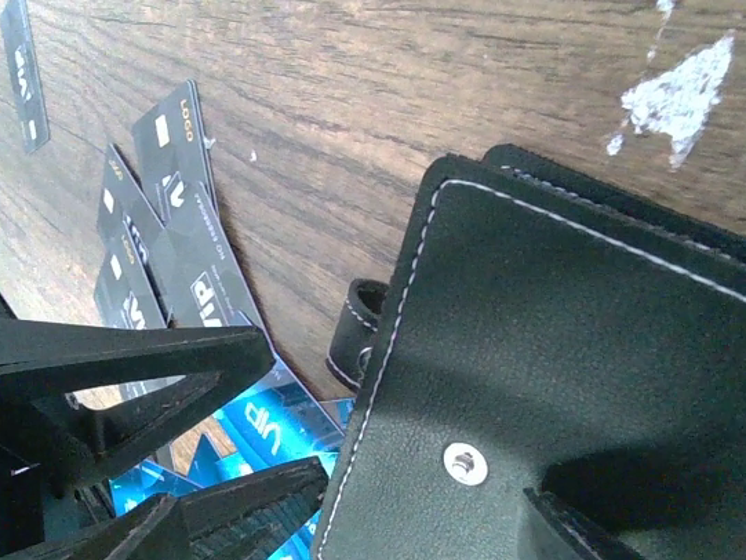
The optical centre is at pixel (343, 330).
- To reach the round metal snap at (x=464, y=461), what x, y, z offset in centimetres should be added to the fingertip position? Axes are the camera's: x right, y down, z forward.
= [2.1, -1.0, 0.4]
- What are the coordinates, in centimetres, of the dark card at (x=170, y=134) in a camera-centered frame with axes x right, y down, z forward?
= [-6.8, -7.7, 20.9]
